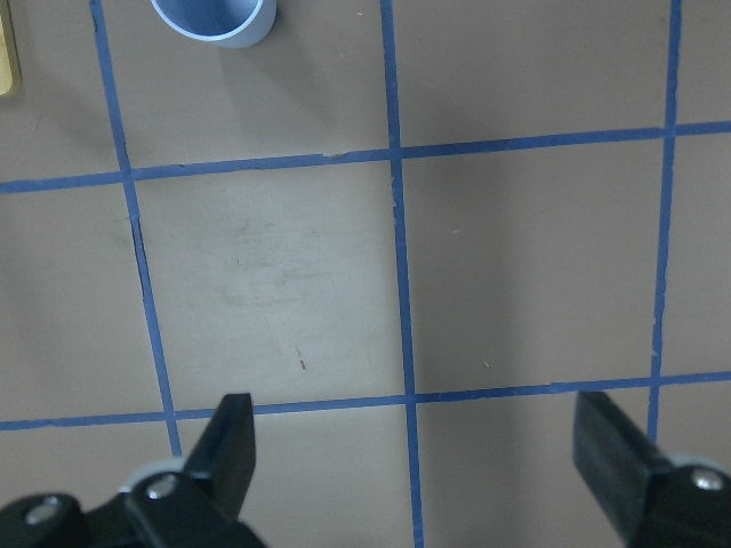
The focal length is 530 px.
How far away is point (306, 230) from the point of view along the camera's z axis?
0.486m

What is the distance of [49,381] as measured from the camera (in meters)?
0.520

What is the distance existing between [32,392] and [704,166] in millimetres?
666

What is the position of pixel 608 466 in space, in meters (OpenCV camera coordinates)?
(0.053, 0.045, 0.122)

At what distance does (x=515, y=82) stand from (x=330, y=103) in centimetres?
15.9

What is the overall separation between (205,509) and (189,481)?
0.48 inches

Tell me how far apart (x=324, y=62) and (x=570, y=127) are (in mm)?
219

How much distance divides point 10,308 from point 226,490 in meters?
0.495

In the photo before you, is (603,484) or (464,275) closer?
(603,484)

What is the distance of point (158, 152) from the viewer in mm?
469

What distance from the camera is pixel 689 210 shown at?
48.3 cm

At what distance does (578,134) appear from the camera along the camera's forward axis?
46.7 centimetres

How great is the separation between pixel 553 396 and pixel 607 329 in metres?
0.084

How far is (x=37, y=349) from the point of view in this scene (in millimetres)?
512

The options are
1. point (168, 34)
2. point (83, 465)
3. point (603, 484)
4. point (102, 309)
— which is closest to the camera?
point (603, 484)

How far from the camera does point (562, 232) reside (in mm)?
487

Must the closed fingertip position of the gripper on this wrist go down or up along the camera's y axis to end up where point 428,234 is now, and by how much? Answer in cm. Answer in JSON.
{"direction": "up", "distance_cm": 7.3}

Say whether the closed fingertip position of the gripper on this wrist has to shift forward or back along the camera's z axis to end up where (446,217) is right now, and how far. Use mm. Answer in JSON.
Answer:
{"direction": "forward", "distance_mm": 324}

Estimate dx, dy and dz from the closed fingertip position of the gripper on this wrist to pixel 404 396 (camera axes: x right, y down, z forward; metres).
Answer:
(0.018, 0.084, 0.366)

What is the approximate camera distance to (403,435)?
535mm

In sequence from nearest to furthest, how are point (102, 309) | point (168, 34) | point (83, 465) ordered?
point (168, 34)
point (102, 309)
point (83, 465)

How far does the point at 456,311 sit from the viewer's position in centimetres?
50.4

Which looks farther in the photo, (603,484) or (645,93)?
(645,93)

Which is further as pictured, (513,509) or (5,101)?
(513,509)

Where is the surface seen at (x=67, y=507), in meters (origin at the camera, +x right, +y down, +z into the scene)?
(-0.054, 0.041, 0.093)

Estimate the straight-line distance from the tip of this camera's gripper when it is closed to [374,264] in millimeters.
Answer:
338

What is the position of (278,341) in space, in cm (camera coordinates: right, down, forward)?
(-9.2, 6.7, 51.1)
